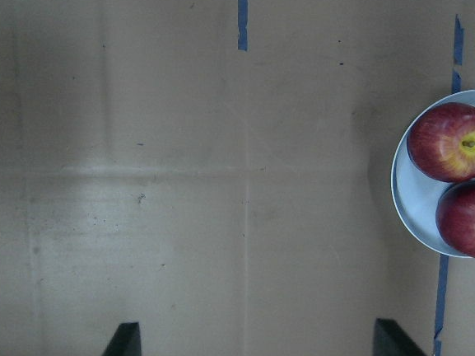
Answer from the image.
Please say if the plate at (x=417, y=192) is on the left or right of the tool.
Right.
Would the plate remain out ahead of the end effector after it moves 0.2 m forward? Yes or no?
Yes.
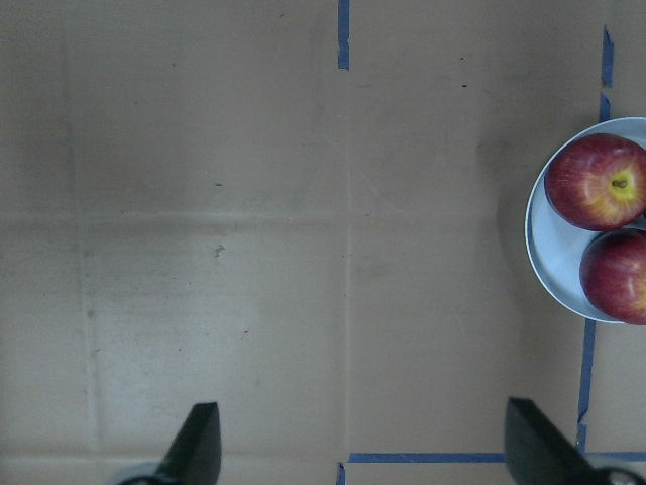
Please say if the plate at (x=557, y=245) is on the left or right of the tool.
Right.
Would the plate remain out ahead of the end effector after it moves 0.5 m forward? Yes or no?
No.
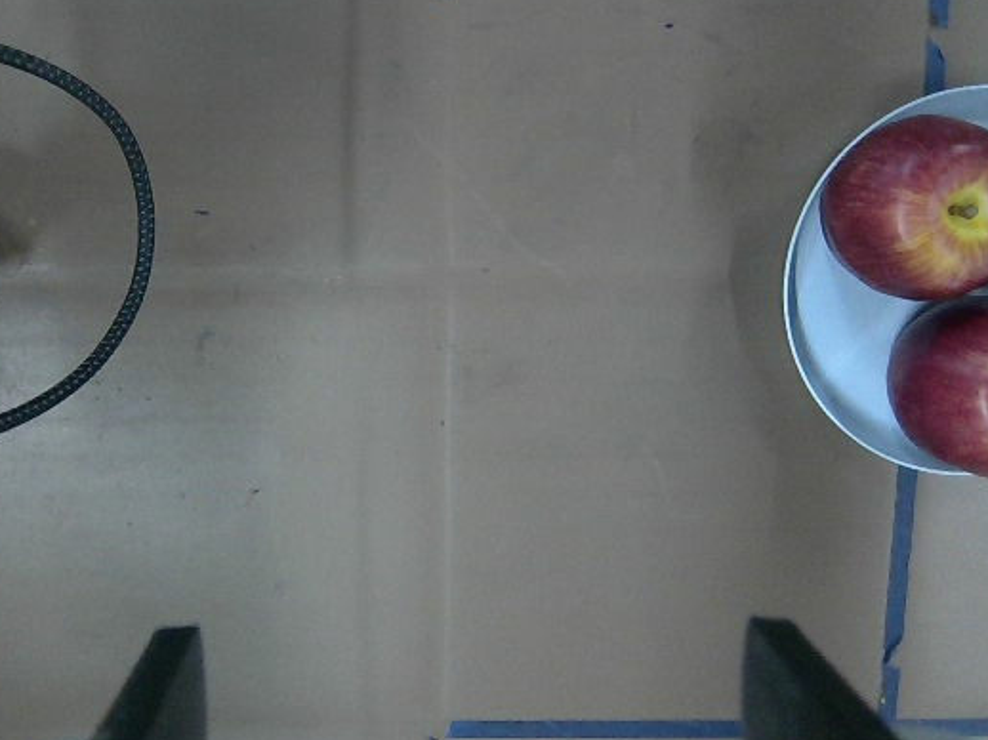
Please say if the plate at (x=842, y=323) is on the left or right of the tool.
Right.
Would the plate remain out ahead of the end effector after it moves 0.4 m forward? Yes or no?
No.
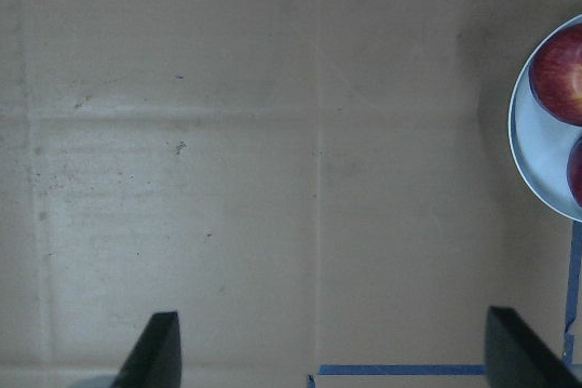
Please say if the plate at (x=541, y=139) is on the left or right of the tool.
Right.
Would the plate remain out ahead of the end effector after it moves 0.5 m forward? Yes or no?
No.
